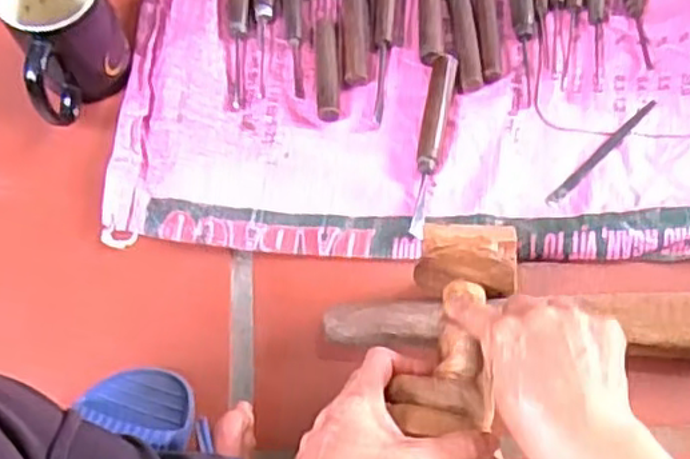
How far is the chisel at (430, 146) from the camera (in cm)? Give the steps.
Opposite edges: (448, 53), (412, 235)
Physical size ≈ 15.7 cm
Apparent size = √((448 − 412)² + (235 − 53)²) = 186 px
Focal length ≈ 790 px
Distance from the camera = focal length × physical size / apparent size = 790 × 15.7 / 186 = 66.7 cm
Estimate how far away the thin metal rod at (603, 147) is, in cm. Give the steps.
Opposite edges: (654, 100), (551, 203)
Physical size ≈ 12.6 cm
Apparent size = √((654 − 551)² + (203 − 100)²) = 146 px
Distance from the camera = focal length × physical size / apparent size = 790 × 12.6 / 146 = 68.2 cm
